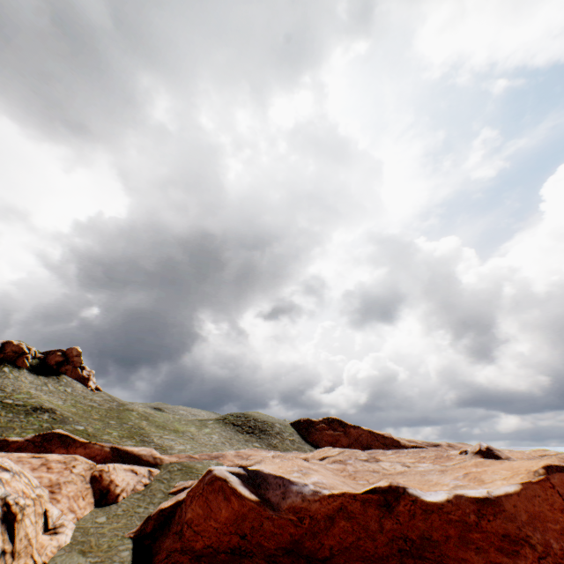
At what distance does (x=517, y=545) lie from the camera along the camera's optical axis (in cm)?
1336

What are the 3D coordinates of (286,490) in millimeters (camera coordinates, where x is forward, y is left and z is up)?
(16891, -290, -12483)

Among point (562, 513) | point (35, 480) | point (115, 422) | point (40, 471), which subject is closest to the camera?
point (562, 513)

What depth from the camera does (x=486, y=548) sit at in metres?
13.7

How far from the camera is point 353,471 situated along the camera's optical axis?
23391mm

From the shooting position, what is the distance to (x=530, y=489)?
47.8 feet

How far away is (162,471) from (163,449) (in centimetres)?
769

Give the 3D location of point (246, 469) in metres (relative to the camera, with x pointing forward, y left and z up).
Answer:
(18.42, 2.33, -12.23)

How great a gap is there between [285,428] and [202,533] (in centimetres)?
4616

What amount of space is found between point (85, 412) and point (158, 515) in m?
36.1

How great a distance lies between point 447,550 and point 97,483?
84.3ft

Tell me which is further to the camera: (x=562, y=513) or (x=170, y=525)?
(x=170, y=525)

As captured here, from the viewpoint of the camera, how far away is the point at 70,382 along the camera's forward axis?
2302 inches

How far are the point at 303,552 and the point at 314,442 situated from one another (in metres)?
47.1

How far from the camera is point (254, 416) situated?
2539 inches

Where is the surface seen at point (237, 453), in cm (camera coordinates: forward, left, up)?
(3972, 627, -2414)

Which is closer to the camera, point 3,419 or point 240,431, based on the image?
point 3,419

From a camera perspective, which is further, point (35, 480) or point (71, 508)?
point (71, 508)

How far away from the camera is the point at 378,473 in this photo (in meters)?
23.0

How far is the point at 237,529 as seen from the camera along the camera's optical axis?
1636cm

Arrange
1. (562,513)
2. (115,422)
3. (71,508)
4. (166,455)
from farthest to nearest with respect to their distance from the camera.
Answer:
(115,422), (166,455), (71,508), (562,513)

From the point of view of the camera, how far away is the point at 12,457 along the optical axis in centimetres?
2220

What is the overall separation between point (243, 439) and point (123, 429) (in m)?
19.8
